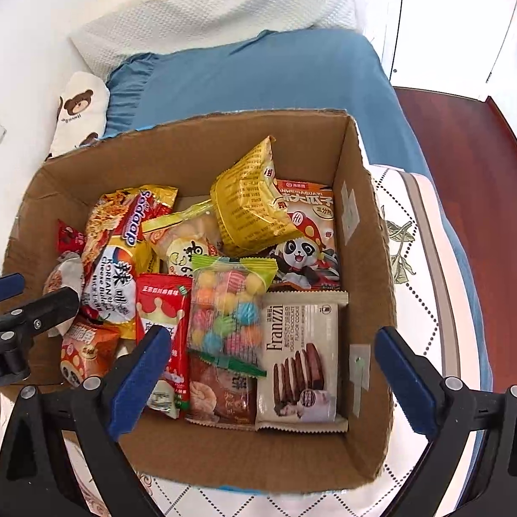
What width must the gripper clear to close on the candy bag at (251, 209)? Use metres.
Around 0.053 metres, I'd say.
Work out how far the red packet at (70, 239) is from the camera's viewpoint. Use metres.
Estimated at 0.229 metres.
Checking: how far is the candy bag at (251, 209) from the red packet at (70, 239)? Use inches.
Roughly 8.6 inches.
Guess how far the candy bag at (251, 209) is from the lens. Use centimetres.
It's about 19.0 centimetres away.
